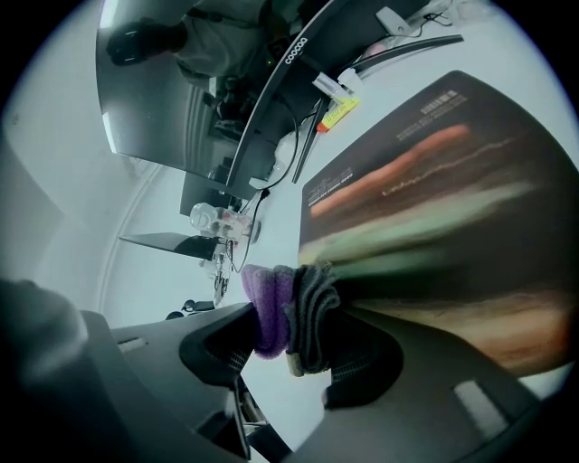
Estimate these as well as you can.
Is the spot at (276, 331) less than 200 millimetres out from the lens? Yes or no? Yes
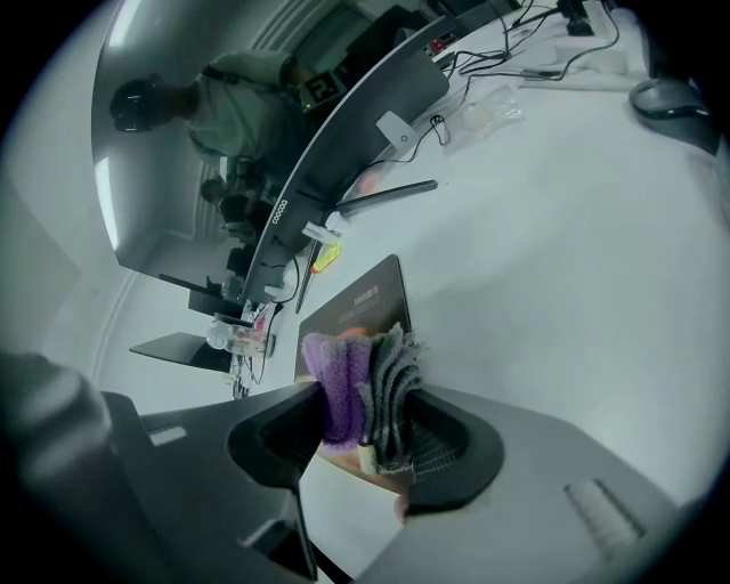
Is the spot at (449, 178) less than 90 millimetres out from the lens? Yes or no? No
